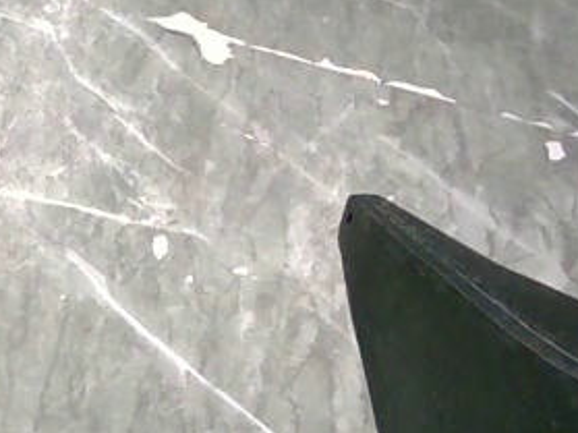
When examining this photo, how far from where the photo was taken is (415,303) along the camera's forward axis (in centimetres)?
12.1

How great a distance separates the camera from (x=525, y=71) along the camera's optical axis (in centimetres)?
34.7

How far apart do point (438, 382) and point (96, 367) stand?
0.21 metres

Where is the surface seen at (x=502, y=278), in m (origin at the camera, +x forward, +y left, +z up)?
(0.113, -0.024, -0.007)

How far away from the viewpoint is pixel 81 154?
32.2 cm

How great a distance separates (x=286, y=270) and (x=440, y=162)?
67mm

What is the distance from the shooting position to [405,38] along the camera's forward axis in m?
0.35

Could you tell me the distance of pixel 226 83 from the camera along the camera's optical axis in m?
0.34

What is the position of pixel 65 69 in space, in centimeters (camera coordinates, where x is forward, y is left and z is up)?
(33.2, 8.5, 5.6)

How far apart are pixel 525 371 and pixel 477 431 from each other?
0.01 metres

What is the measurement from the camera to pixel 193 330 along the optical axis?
30.9 cm

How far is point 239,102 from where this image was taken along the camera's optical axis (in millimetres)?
334

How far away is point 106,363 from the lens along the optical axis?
11.95 inches

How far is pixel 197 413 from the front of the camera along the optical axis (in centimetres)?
30.2

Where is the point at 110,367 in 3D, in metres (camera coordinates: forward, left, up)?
(0.303, 0.060, -0.050)

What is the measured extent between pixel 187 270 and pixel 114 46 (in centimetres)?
9.1

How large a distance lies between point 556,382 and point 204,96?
0.26m

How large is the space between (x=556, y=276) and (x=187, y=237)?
4.85 inches
